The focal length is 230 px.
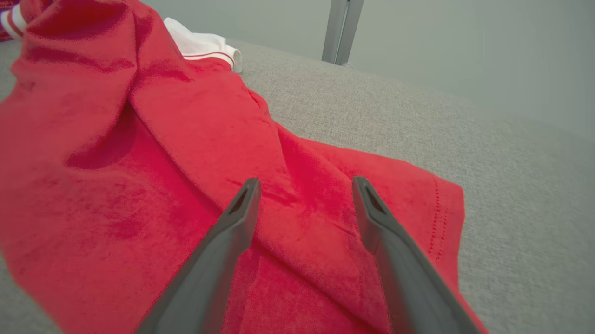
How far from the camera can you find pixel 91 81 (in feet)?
0.437

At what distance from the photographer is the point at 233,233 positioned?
78 millimetres

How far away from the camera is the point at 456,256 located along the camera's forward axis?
0.121 m

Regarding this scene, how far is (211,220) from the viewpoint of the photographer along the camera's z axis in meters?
0.121

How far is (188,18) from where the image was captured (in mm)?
650

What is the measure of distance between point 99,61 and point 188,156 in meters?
0.101

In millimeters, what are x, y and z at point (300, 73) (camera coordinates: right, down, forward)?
(3, -110, 269)

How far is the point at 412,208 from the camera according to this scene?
0.127 m

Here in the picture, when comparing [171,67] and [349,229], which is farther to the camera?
[171,67]

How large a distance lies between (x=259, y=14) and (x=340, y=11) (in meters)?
0.213

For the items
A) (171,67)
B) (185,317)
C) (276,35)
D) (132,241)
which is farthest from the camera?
(276,35)

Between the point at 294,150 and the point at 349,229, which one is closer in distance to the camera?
the point at 349,229

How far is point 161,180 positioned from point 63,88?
3.04 inches

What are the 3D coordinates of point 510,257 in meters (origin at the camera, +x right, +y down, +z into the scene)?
(0.132, 0.057, 0.136)

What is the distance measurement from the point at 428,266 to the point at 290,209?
6.8cm

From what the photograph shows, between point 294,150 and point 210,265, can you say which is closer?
point 210,265

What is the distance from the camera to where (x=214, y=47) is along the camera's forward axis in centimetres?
22.2

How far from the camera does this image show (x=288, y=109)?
208 mm

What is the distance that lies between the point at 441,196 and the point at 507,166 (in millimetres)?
125

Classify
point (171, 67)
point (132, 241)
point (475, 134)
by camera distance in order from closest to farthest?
1. point (132, 241)
2. point (171, 67)
3. point (475, 134)

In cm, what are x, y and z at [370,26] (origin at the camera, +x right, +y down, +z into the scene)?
(17.9, -34.1, 55.0)

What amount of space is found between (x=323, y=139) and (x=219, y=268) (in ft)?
0.445

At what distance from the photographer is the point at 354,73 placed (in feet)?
1.008
